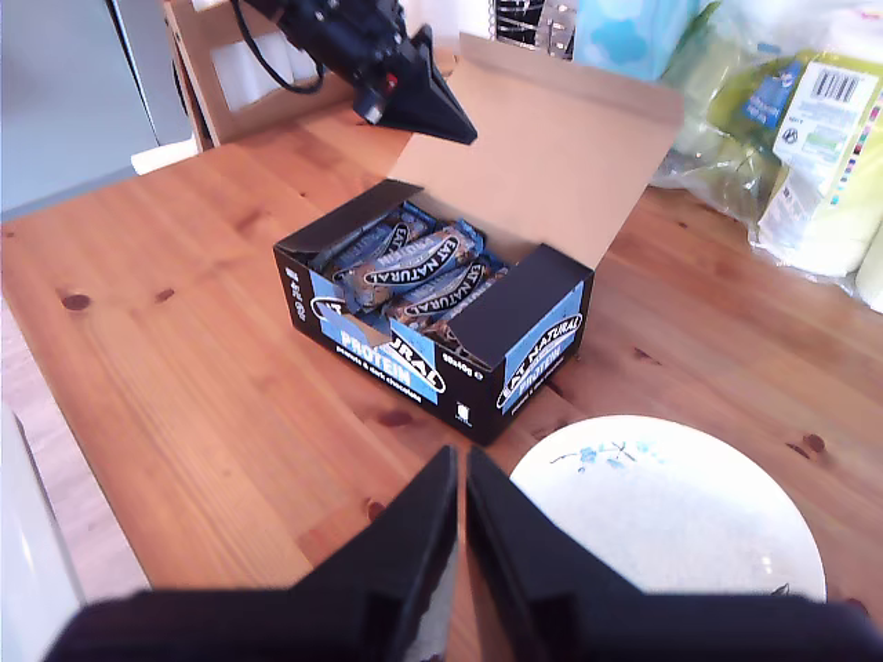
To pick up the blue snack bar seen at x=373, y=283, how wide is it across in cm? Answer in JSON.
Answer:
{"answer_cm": 3.7}
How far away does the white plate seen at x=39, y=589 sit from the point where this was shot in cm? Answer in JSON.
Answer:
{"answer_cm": 40.7}
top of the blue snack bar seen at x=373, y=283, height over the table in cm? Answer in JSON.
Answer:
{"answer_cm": 8.5}
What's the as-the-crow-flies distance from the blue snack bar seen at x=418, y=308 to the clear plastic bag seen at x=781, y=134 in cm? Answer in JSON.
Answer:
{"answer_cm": 35.7}
